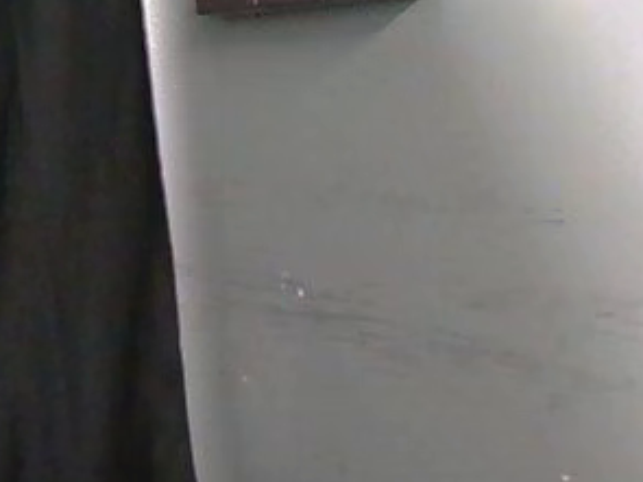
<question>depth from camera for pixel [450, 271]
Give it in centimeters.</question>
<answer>80.9 cm</answer>
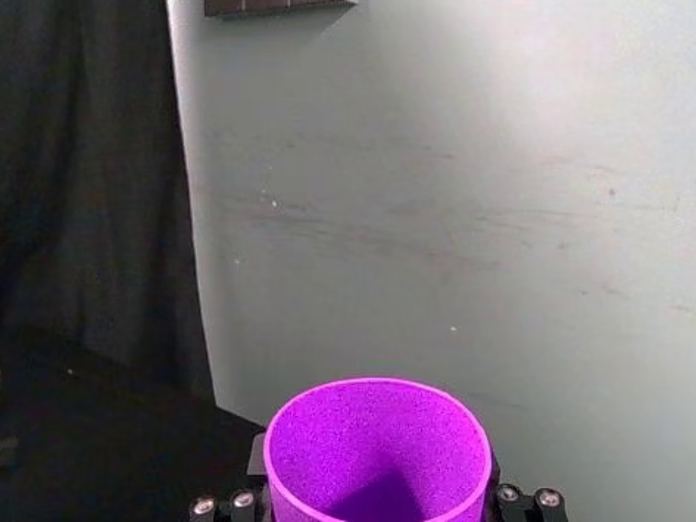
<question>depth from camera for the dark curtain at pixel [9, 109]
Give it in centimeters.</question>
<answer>78.6 cm</answer>
